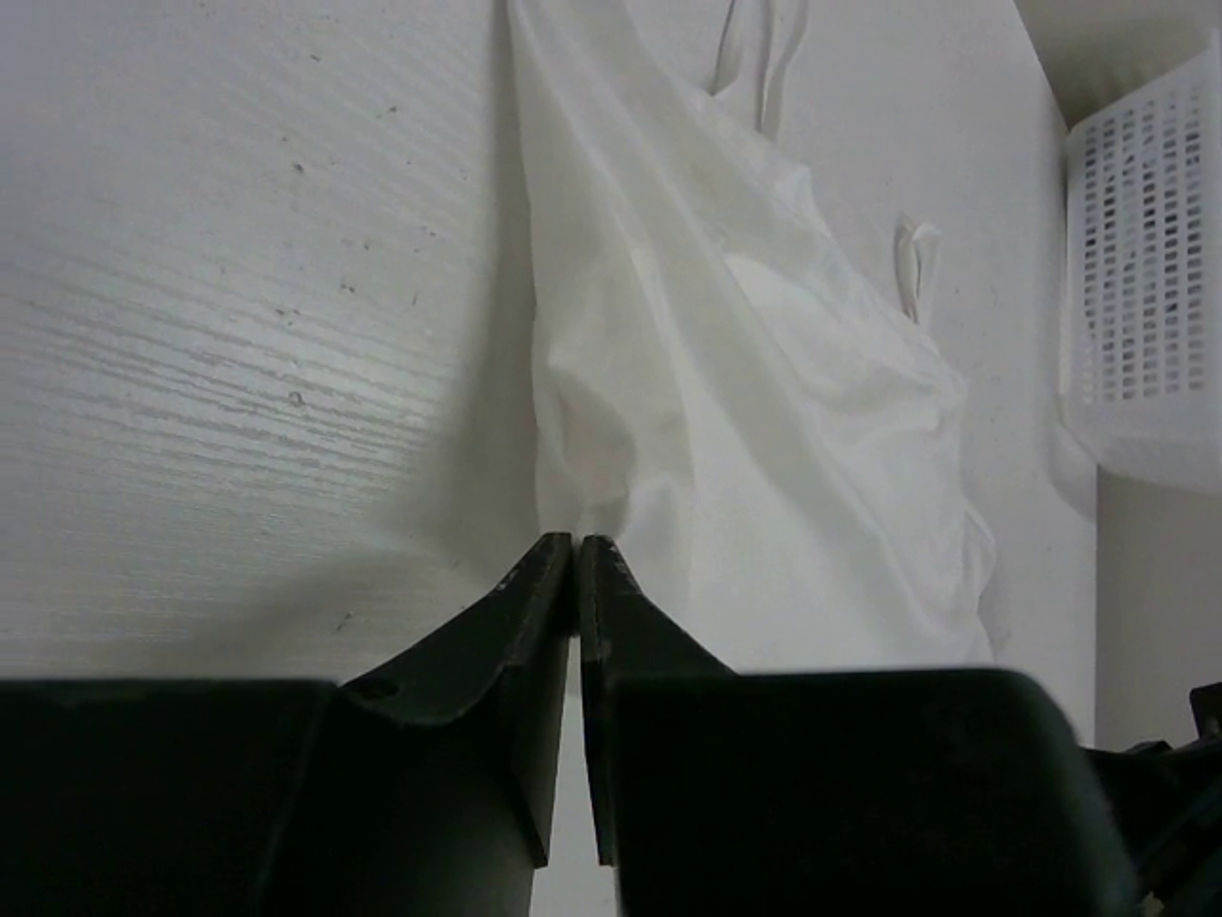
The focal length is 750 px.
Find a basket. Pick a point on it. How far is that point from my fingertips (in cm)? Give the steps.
Where the fingertips would meet: pixel (573, 552), depth ≈ 14.9 cm
Basket: pixel (1138, 383), depth ≈ 55.7 cm
Ahead = object depth - fingertip depth = 55.7 - 14.9 = 40.8 cm
Right of the fingertips ≈ 41.5 cm
Down from the fingertips ≈ -8.2 cm
Straight-line distance = sqrt(ahead^2 + right^2 + down^2) = sqrt(40.8^2 + 41.5^2 + (-8.2)^2) = 58.8 cm
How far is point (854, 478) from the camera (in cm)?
29.8
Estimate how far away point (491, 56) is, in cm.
18.3
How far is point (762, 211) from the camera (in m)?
0.25
